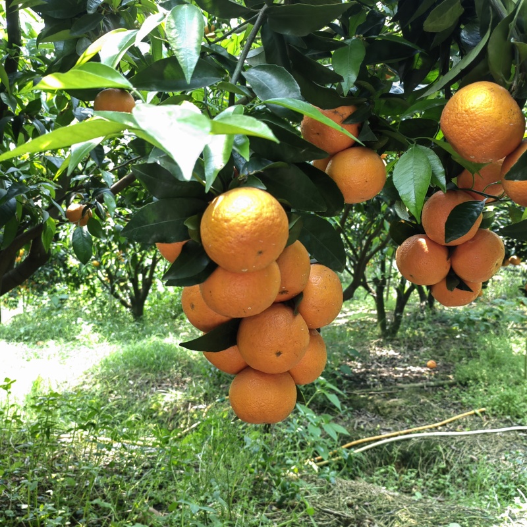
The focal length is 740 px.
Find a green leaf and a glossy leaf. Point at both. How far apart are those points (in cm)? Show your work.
Green leaf: pixel (309, 112), depth ≈ 61.8 cm
Glossy leaf: pixel (85, 78), depth ≈ 57.6 cm
Offset across the image ≈ 17.7 cm
Depth offset = 61.8 - 57.6 = 4.2 cm
Total distance = √(offset across the image² + depth offset²) = √(17.7² + 4.2²) = 18.2 cm
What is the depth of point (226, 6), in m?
0.855
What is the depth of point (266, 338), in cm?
76.1
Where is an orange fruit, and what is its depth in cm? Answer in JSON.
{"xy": [244, 229], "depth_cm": 62.5}
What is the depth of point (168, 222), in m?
0.681
